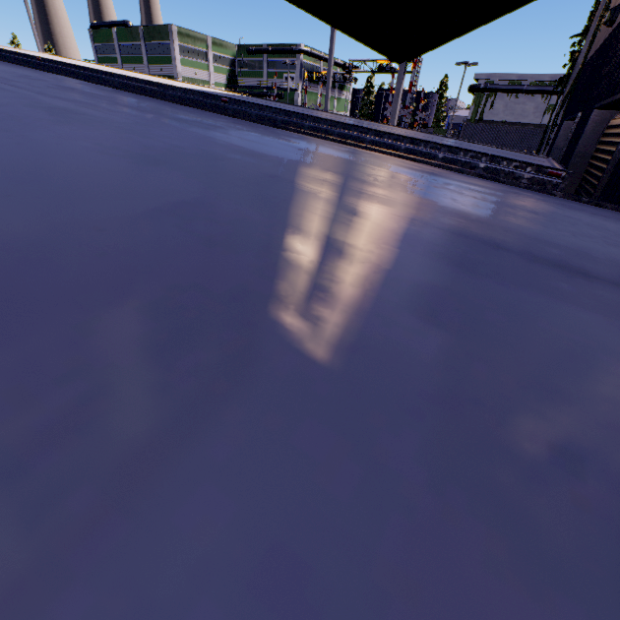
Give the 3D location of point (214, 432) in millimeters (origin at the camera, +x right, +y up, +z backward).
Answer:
(-78, -100, -257)

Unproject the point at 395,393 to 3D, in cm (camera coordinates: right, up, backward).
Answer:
(9, -9, -32)

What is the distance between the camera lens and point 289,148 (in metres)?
1.63

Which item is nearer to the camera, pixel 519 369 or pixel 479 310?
pixel 519 369

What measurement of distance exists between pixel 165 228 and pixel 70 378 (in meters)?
0.36

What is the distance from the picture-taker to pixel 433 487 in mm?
247

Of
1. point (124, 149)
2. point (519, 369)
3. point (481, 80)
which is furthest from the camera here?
point (481, 80)

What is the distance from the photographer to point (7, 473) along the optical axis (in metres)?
0.21

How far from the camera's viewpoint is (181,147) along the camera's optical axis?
3.96ft

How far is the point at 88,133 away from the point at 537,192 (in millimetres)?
2122

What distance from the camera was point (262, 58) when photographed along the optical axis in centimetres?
6481

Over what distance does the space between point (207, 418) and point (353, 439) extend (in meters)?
0.13

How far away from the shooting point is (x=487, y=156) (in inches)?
146

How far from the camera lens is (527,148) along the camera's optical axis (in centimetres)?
3407

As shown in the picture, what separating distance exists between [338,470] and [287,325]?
0.61 ft

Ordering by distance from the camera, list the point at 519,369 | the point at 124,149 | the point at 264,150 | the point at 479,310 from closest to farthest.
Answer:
1. the point at 519,369
2. the point at 479,310
3. the point at 124,149
4. the point at 264,150

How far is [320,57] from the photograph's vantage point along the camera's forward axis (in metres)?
63.6

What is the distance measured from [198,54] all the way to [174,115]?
77.6 m

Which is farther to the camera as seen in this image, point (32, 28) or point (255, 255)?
point (32, 28)

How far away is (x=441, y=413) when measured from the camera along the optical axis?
310mm

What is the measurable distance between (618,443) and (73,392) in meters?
0.52

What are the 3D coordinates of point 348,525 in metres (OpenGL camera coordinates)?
(0.03, -0.15, -0.22)

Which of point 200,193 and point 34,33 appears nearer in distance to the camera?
point 200,193
